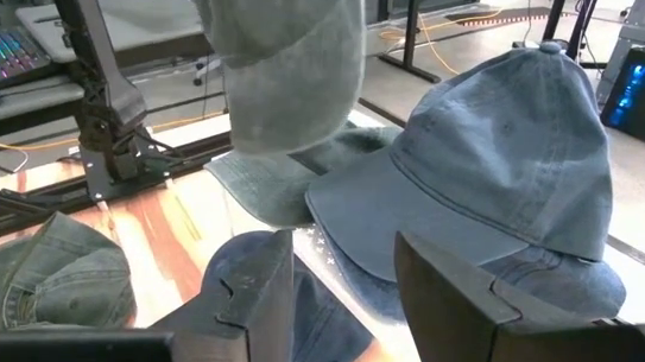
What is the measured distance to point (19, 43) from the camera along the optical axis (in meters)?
0.977

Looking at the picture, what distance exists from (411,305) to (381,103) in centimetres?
277.6

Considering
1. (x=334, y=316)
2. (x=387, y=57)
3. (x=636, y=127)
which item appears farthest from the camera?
(x=387, y=57)

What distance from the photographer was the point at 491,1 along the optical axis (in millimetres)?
4747

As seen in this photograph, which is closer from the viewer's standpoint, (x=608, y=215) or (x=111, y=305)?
(x=608, y=215)

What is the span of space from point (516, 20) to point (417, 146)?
4732 mm

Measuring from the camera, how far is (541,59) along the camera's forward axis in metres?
0.286

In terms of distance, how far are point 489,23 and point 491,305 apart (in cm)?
484.1

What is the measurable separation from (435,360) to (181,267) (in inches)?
18.65

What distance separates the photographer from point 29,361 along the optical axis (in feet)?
0.112

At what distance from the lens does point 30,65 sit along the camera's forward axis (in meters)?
0.860

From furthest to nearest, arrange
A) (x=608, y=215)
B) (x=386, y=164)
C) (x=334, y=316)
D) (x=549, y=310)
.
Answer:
1. (x=334, y=316)
2. (x=386, y=164)
3. (x=608, y=215)
4. (x=549, y=310)

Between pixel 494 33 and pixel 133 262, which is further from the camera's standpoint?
pixel 494 33

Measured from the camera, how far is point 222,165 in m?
0.364

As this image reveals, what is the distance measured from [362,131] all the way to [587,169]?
0.209 metres

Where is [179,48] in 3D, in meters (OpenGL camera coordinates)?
(-0.346, 0.322, -0.917)

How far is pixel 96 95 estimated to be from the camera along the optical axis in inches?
21.09

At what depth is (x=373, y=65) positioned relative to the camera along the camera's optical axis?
11.044 feet

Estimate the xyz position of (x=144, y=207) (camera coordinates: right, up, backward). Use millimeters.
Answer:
(-282, -41, -599)

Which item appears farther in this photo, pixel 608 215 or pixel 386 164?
pixel 386 164

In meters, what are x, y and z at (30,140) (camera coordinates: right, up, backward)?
(-1.762, 0.243, -2.248)

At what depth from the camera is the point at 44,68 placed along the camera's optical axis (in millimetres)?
858

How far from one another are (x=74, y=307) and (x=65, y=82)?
643 millimetres
